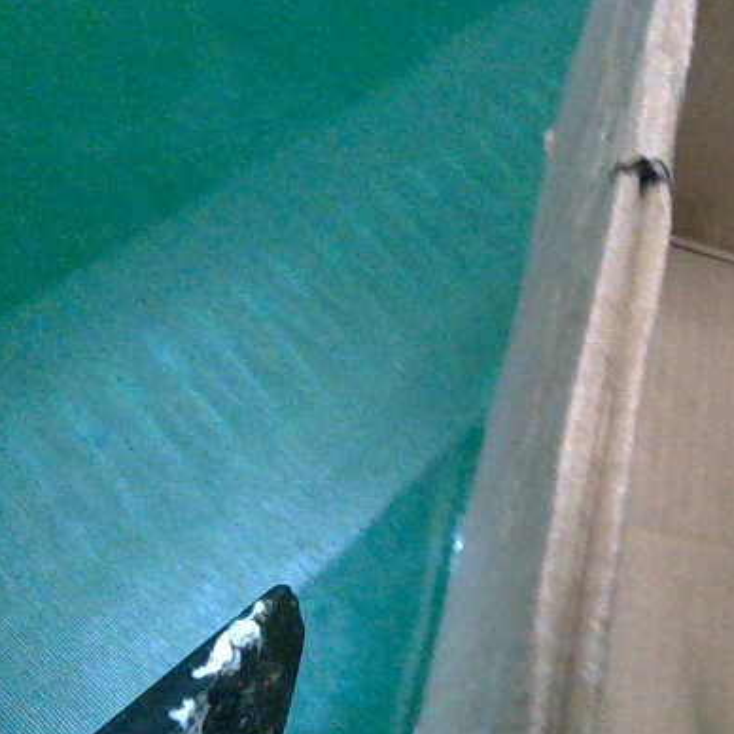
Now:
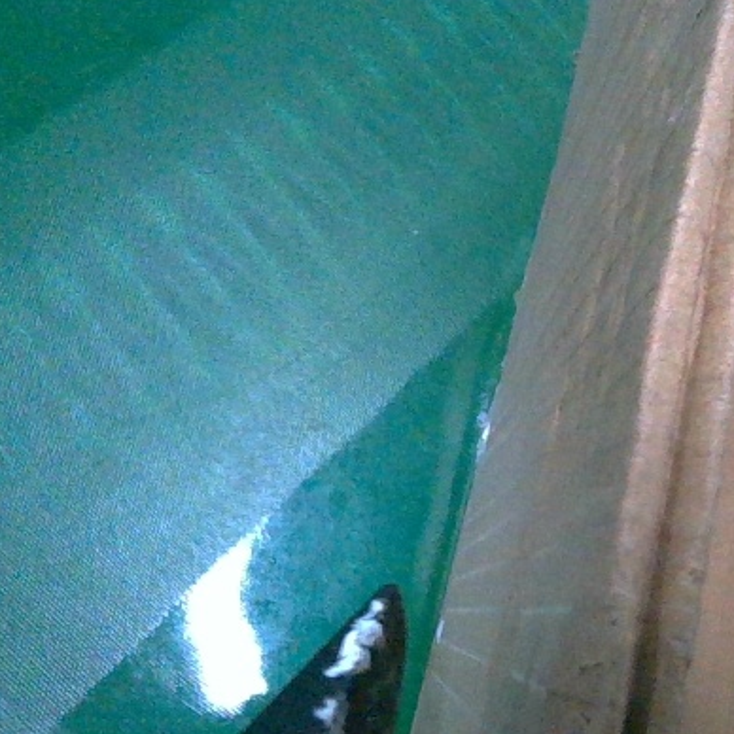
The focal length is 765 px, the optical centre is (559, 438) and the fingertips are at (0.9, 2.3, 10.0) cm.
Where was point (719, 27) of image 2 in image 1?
[615, 205]
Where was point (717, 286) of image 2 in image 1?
[618, 396]
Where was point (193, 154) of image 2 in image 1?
[198, 301]
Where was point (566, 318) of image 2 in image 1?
[517, 432]
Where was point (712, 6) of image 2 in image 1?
[610, 189]
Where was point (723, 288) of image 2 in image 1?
[621, 397]
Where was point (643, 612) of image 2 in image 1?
[559, 651]
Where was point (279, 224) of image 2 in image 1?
[274, 361]
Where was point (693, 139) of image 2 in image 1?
[596, 287]
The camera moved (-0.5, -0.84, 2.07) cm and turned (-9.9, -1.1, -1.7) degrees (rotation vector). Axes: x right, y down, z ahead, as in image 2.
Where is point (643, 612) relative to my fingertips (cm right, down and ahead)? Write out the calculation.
Match in image 1: (559, 651)
Lens distortion: small
Corrected for the turn = (559, 651) rotated by (9.9, 1.1, 1.7) degrees = (569, 514)
Disparity in y = 514 - 612 = -98 px
Pixels from centre = 514 - 438 = 76 px
Depth = (focal length × move down - pixels from centre × move ahead) / disparity = (765 × (-0.84) - 76 × 2.07) / (-98) = (-642.6 - 157.32) / (-98) = -799.92 / (-98) = 8.2 cm
Right of the camera = (x - centre x) × depth / focal length = (643 - 559) × 8.2 / 765 = 0.9 cm
Down from the camera = (y - centre y) × depth / focal length = (612 - 438) × 8.2 / 765 = 1.9 cm
From the fingertips = (right, down, depth) - fingertips = (0.9, 1.9, 8.2) - (0.9, 2.3, 10.0) = (0.0, -0.4, -1.8) cm
Between the fingers? maybe
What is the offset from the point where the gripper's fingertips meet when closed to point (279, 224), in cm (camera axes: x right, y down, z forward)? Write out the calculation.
Match in image 1: (274, 361)
Lens distortion: small
Corrected for the turn = (274, 361) rotated by (9.9, 1.1, 1.7) degrees = (286, 216)
Disparity in y = 216 - 224 = -8 px, too small to triangulate
Estimated depth ≈ 27.8 cm
Right of the camera = (x - centre x) × depth / focal length = (279 - 559) × 27.8 / 765 = -10.2 cm
Down from the camera = (y - centre y) × depth / focal length = (224 - 438) × 27.8 / 765 = -7.8 cm
From the fingertips = (right, down, depth) - fingertips = (-10.2, -7.8, 27.8) - (0.9, 2.3, 10.0) = (-11.1, -10.1, 17.8) cm
Between the fingers? no
